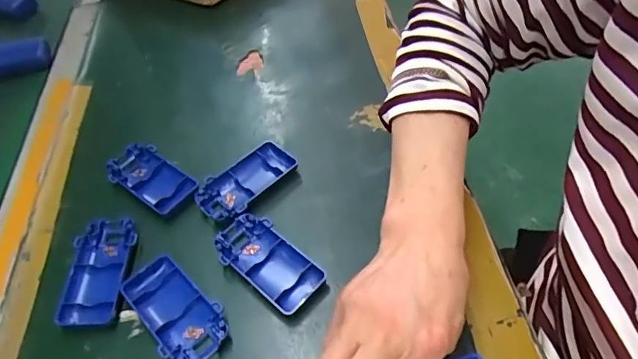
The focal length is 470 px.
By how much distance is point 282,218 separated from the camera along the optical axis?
0.403 meters

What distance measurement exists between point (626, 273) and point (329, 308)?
19.4 centimetres

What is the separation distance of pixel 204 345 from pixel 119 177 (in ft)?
0.645

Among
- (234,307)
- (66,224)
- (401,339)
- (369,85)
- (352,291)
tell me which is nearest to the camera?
(401,339)

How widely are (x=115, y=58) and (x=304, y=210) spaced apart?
500 mm

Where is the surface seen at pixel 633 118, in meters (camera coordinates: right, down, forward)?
(0.165, -0.032, 0.250)

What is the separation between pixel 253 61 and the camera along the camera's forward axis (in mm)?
572

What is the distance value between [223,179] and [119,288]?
0.424 ft

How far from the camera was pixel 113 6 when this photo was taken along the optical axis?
2.475ft

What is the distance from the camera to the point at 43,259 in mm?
412

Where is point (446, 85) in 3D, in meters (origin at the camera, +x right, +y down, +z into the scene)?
(0.089, -0.066, 0.330)

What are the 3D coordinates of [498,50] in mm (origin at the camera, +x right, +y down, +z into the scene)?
(133, -96, 350)

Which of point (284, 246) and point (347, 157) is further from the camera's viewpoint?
point (347, 157)

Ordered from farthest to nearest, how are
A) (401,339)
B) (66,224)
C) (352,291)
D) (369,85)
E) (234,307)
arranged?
1. (369,85)
2. (66,224)
3. (234,307)
4. (352,291)
5. (401,339)

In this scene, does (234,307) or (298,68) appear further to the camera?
(298,68)

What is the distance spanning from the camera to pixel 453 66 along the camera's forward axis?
33.7 centimetres

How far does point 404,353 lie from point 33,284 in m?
0.325

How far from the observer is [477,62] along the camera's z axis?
349 millimetres

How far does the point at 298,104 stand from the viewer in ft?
1.646

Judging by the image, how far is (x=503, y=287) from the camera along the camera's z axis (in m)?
0.354

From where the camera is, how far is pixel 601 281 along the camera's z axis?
260mm

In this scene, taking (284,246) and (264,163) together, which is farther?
(264,163)

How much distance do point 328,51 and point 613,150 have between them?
1.211ft
